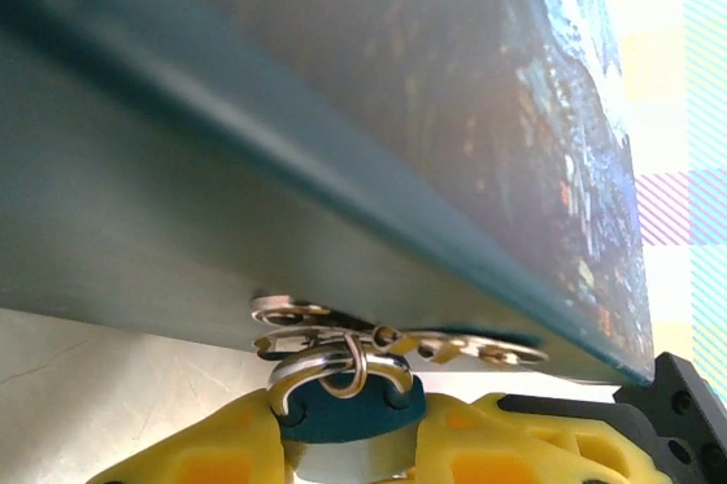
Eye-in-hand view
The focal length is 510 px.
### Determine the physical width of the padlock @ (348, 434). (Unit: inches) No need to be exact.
roughly 1 inch

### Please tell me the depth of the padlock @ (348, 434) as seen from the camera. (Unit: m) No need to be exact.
The padlock @ (348, 434) sits about 0.08 meters away.

